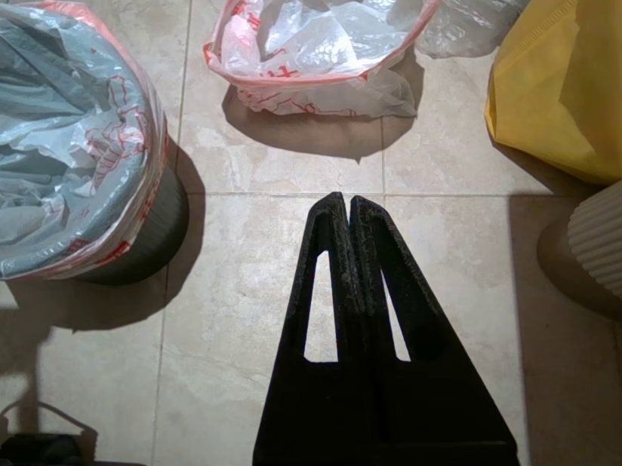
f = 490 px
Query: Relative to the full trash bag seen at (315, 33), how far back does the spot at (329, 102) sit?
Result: 8.4 cm.
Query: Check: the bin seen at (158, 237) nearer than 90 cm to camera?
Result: Yes.
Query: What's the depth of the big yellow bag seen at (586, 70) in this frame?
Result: 55.2 cm.
